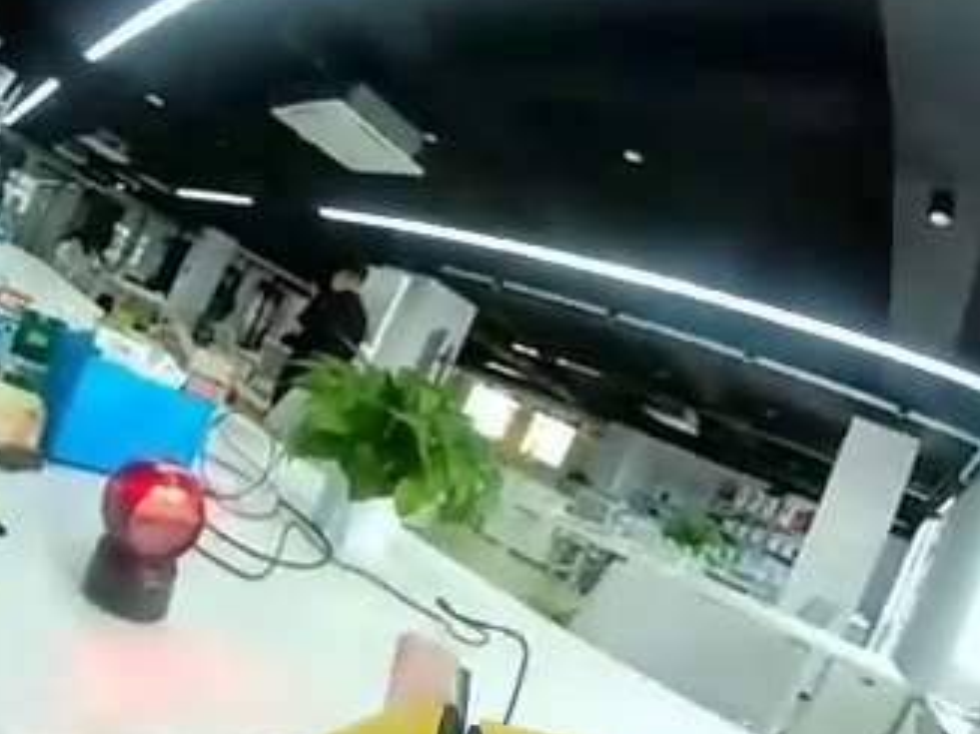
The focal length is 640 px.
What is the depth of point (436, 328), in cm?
516.8
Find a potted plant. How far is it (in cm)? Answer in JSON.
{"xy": [382, 435], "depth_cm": 93.6}
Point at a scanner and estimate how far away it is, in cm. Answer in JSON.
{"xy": [142, 525], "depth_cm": 45.1}
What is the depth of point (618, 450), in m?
5.293
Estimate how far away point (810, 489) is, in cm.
489.7
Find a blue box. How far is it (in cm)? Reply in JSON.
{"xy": [112, 405], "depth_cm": 69.9}
